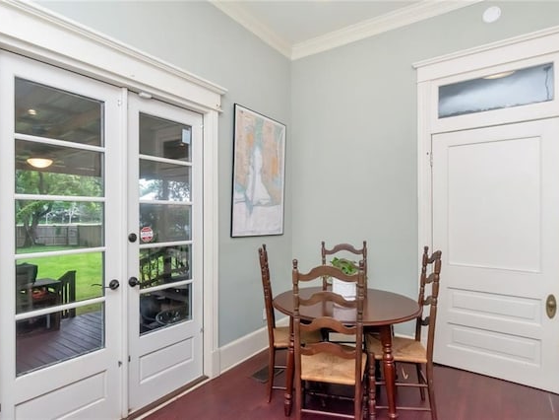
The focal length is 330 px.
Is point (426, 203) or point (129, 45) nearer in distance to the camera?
point (129, 45)

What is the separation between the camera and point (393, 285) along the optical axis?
126 inches

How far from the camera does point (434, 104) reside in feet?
9.97

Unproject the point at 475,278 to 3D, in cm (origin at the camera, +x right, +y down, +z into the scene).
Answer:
(167, 58, 286)

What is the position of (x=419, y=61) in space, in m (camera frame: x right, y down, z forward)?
(1.29, -1.36, 3.07)

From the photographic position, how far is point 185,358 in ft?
8.64

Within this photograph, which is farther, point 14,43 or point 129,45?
point 129,45

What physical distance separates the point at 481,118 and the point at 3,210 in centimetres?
341

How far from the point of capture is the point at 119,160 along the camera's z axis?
2.15 metres

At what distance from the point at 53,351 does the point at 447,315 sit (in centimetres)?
302

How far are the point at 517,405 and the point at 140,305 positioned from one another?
275 centimetres

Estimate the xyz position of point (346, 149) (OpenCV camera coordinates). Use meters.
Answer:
(0.70, -0.63, 3.45)

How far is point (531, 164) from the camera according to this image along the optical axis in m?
2.64

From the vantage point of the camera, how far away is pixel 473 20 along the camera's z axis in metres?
2.85

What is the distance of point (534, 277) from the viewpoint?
8.64 feet

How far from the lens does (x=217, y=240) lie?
9.24 feet

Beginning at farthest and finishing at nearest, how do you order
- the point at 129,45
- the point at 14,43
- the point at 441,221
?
the point at 441,221 > the point at 129,45 > the point at 14,43

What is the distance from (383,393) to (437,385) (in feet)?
1.62

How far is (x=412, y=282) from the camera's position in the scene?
3112mm

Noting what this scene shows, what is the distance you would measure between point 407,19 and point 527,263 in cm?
237

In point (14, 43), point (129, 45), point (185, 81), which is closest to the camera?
point (14, 43)

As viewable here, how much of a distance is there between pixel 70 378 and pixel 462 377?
290 centimetres
